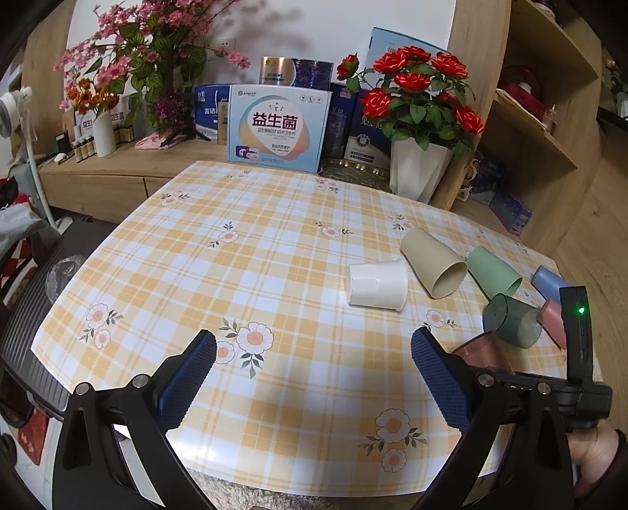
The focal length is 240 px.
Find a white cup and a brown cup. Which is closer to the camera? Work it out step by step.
White cup: at (373, 284), depth ≈ 26.8 cm
Brown cup: at (482, 351), depth ≈ 19.3 cm
Compare the depths: 19.3 < 26.8
Answer: brown cup
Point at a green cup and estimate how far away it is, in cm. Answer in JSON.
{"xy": [493, 275], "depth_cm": 32.4}
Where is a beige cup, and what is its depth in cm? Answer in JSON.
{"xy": [439, 268], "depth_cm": 29.6}
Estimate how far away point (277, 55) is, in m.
0.634
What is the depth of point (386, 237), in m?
0.425
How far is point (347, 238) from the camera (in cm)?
40.1
